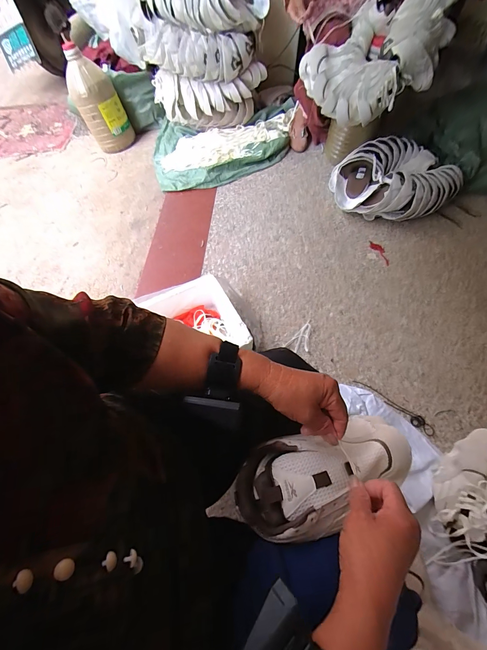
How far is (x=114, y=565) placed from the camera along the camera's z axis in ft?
0.632

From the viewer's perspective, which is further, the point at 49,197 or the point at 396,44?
the point at 49,197

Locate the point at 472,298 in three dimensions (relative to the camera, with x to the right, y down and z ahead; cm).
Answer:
(78.0, -9.0, 99.3)

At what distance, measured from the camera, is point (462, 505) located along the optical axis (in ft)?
2.108

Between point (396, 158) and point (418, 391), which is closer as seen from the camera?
point (418, 391)

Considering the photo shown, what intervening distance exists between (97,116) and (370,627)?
1.895m

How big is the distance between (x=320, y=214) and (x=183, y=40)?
2.745ft

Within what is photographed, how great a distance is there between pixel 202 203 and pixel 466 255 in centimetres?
103.1

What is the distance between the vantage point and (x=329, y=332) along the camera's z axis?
951mm

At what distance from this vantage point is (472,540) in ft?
2.018

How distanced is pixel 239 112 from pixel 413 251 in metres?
0.973

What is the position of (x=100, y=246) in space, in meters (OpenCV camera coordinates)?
(-0.596, -0.325, 1.218)

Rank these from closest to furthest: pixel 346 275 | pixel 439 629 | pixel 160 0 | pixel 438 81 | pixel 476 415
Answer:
1. pixel 439 629
2. pixel 476 415
3. pixel 346 275
4. pixel 160 0
5. pixel 438 81

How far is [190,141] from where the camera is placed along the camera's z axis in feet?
4.579

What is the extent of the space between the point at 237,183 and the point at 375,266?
692 millimetres

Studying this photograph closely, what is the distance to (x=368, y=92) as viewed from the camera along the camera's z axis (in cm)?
93.2

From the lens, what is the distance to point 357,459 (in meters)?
0.370

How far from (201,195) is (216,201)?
0.087 m

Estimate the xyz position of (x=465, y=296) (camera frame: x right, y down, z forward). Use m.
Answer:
(0.757, -0.096, 0.998)

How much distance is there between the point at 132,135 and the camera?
156.6 centimetres

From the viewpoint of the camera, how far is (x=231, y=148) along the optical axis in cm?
135.4

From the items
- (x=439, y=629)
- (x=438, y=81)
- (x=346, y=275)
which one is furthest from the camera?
(x=438, y=81)
